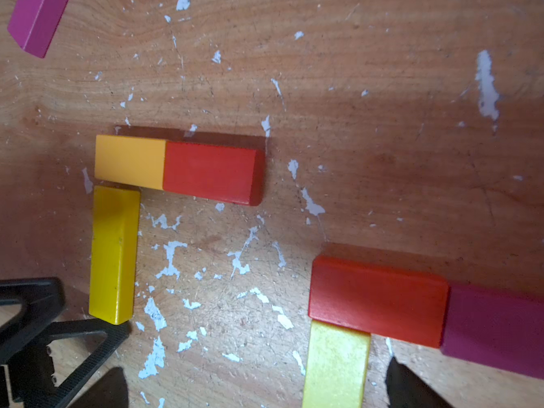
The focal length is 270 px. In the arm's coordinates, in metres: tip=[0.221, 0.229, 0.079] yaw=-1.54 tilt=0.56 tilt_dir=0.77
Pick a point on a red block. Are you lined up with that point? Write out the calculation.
Red block: pixel (211, 172)
Spot straight below the gripper: (305, 313)
Gap right in the image ≈ -0.052 m
Gap up in the image ≈ 0.075 m
Image right, in the arm's axes = (cos(yaw), sin(yaw)) = (cos(-1.54), sin(-1.54)) = (0.031, -1.000)
Image up, in the arm's axes = (-sin(yaw), cos(yaw)) = (1.000, 0.031)
Move = gap right × image right + gap up × image up = -0.052 × (0.031, -1.000) + 0.075 × (1.000, 0.031) = (0.073, 0.054) m
Target = tip + move = (0.221, 0.229) + (0.073, 0.054) = (0.294, 0.283) m
Length of the move = √(0.073² + 0.054²) = 0.091 m
Lined up (within 0.02 m)? 0.091 ≥ 0.02, so no
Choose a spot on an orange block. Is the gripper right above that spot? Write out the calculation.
Orange block: pixel (129, 160)
Spot straight below the gripper: (305, 313)
Gap right in the image ≈ -0.114 m
Gap up in the image ≈ 0.085 m
Image right, in the arm's axes = (cos(yaw), sin(yaw)) = (cos(-1.54), sin(-1.54)) = (0.031, -1.000)
Image up, in the arm's axes = (-sin(yaw), cos(yaw)) = (1.000, 0.031)
Move = gap right × image right + gap up × image up = -0.114 × (0.031, -1.000) + 0.085 × (1.000, 0.031) = (0.081, 0.117) m
Target = tip + move = (0.221, 0.229) + (0.081, 0.117) = (0.302, 0.346) m
Length of the move = √(0.081² + 0.117²) = 0.142 m
Lined up (within 0.02 m)? 0.142 ≥ 0.02, so no
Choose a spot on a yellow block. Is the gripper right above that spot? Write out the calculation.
Yellow block: pixel (113, 253)
Spot straight below the gripper: (305, 313)
Gap right in the image ≈ -0.134 m
Gap up in the image ≈ 0.025 m
Image right, in the arm's axes = (cos(yaw), sin(yaw)) = (cos(-1.54), sin(-1.54)) = (0.031, -1.000)
Image up, in the arm's axes = (-sin(yaw), cos(yaw)) = (1.000, 0.031)
Move = gap right × image right + gap up × image up = -0.134 × (0.031, -1.000) + 0.025 × (1.000, 0.031) = (0.021, 0.135) m
Target = tip + move = (0.221, 0.229) + (0.021, 0.135) = (0.242, 0.364) m
Length of the move = √(0.021² + 0.135²) = 0.137 m
Lined up (within 0.02 m)? 0.137 ≥ 0.02, so no
